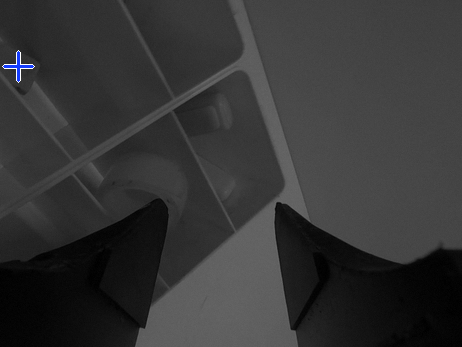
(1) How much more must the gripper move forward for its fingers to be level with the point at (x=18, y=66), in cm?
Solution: 6.6 cm.
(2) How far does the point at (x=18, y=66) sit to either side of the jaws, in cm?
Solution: 11.6 cm left.
